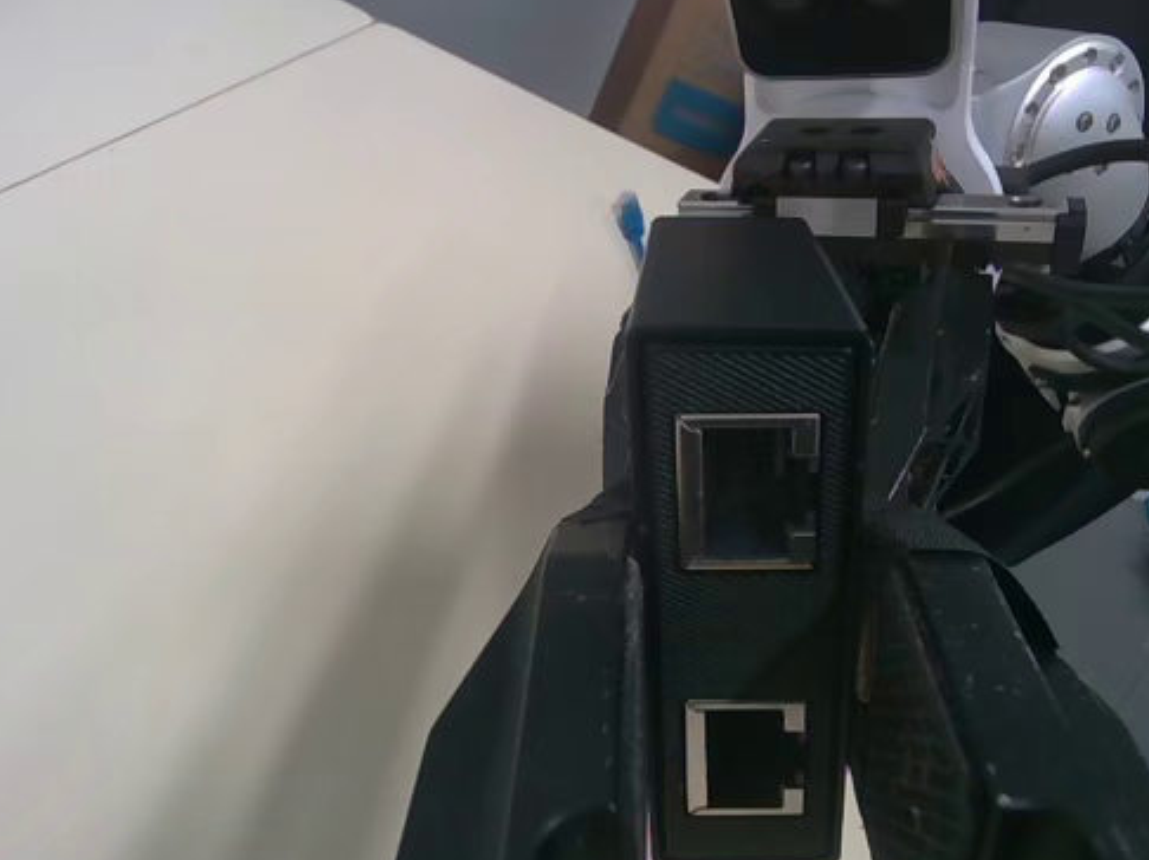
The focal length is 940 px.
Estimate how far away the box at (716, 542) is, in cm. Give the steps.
Actual span: about 1.9 cm
Edges: (639, 542), (854, 542)
Span in pixels = 854 - 639 = 215 px
Depth = focal length * actual span / span in pixels = 940 * 1.9 / 215 = 8.3 cm
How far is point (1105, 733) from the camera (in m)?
0.063
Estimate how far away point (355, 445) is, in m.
0.312
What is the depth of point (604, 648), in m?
0.069
